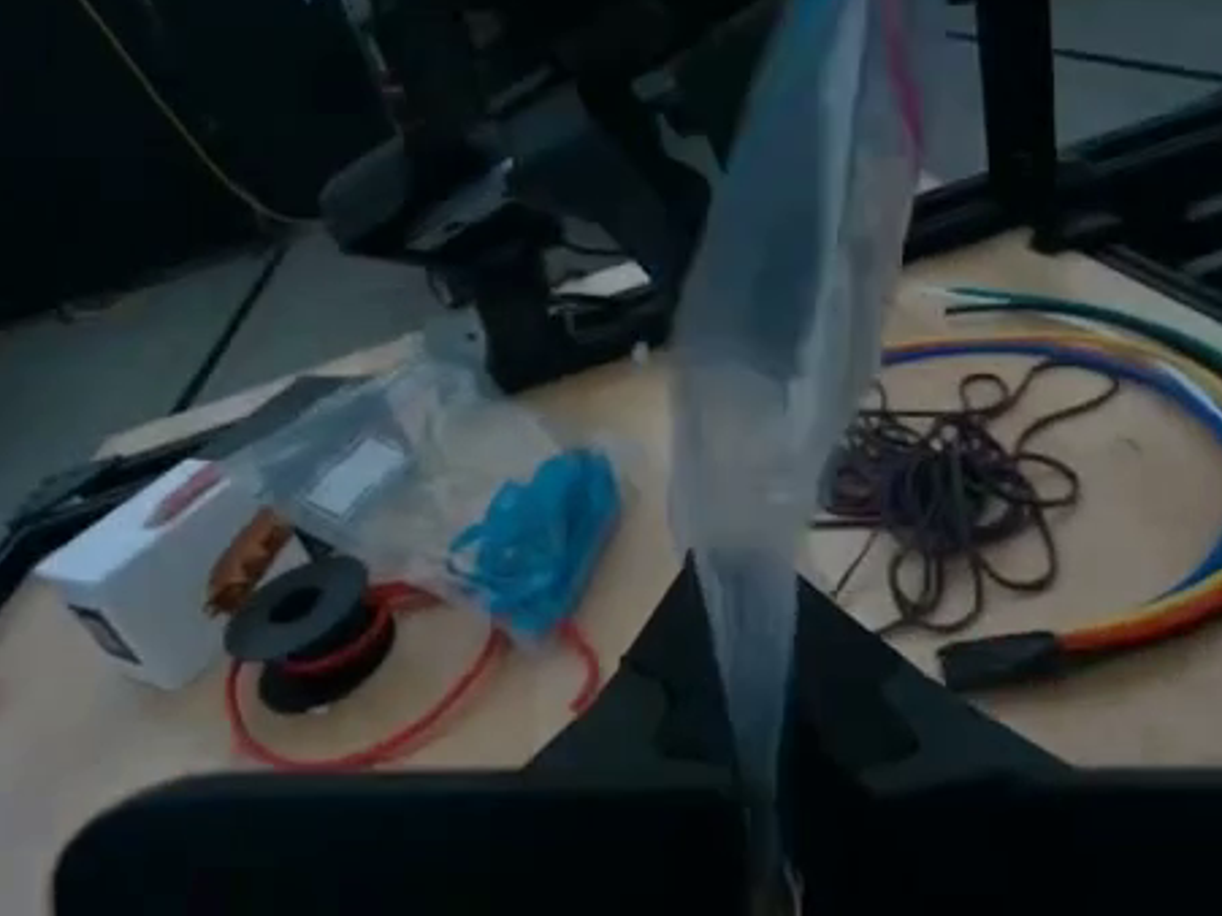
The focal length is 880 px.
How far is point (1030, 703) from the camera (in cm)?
29.1
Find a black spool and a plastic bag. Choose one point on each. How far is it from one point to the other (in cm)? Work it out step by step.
Black spool: pixel (304, 619), depth ≈ 38.6 cm
Plastic bag: pixel (421, 472), depth ≈ 41.6 cm
Difference in the image plane ≈ 7.7 cm
Depth difference = 41.6 - 38.6 = 3.0 cm
Straight-line distance = √(difference in the image plane² + depth difference²) = √(7.7² + 3.0²) = 8.3 cm
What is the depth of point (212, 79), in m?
3.73
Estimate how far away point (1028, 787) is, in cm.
4.0
